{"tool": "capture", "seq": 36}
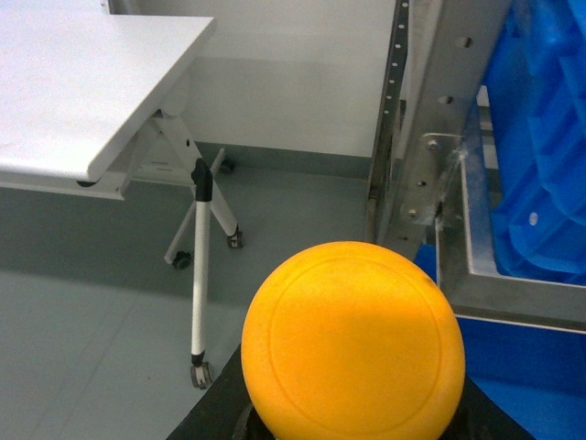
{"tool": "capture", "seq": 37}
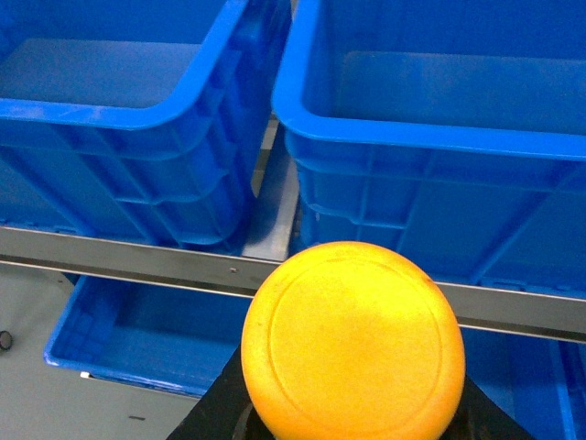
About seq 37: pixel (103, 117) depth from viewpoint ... 7.3 inches.
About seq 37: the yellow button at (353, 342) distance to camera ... 2.5 inches.
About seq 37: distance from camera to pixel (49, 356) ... 24.6 inches.
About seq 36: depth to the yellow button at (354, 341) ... 2.5 inches.
